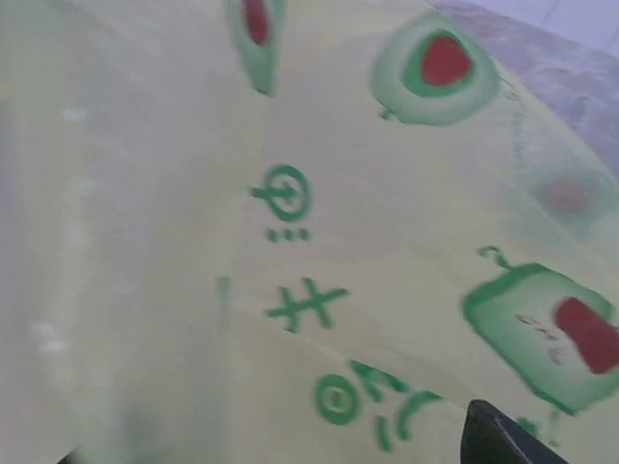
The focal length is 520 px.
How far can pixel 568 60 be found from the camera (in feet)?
1.449

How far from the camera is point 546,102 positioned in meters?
0.406

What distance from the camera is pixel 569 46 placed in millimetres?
453

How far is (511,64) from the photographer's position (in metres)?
0.431

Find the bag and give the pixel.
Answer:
[400, 255]
